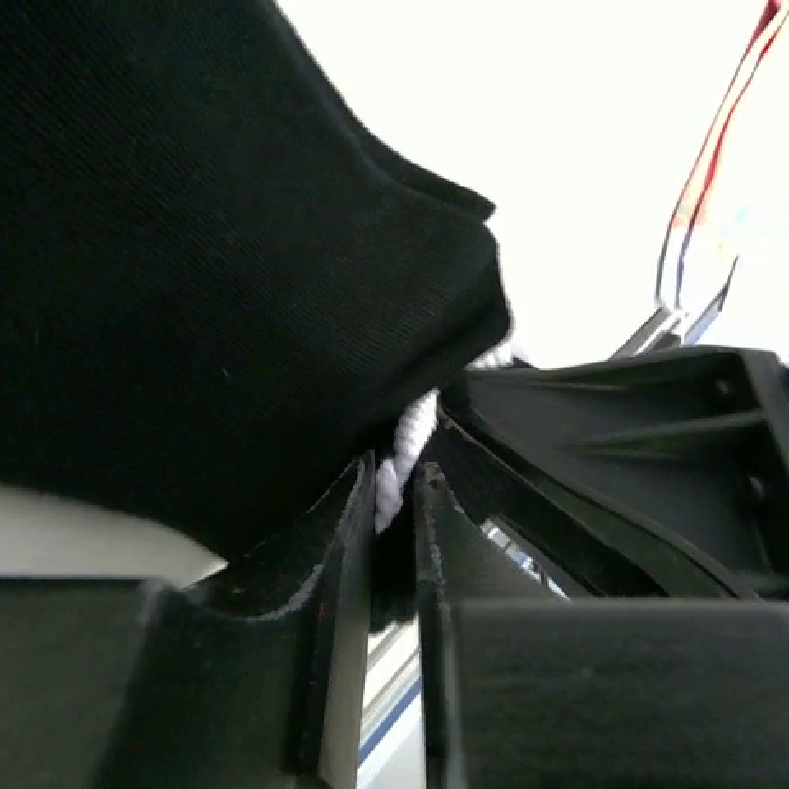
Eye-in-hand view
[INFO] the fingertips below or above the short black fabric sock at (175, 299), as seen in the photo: Below.
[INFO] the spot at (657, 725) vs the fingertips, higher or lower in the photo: Lower.
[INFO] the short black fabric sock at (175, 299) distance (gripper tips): 67mm.
